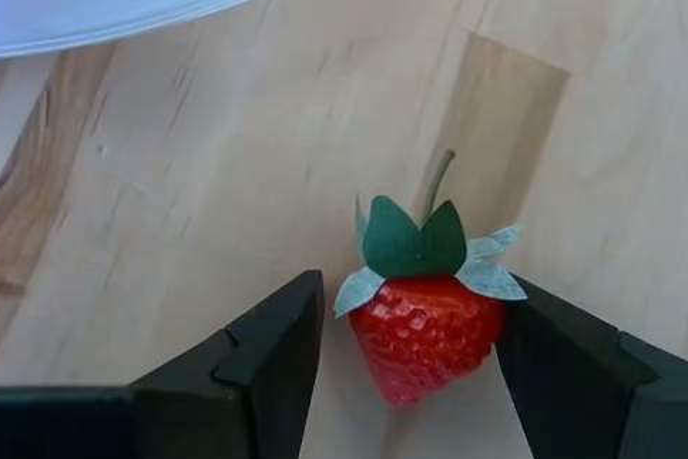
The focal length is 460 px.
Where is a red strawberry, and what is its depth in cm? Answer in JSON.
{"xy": [428, 327], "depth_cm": 9.1}
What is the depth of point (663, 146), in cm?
13.1
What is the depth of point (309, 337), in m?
0.09
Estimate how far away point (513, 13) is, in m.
0.13
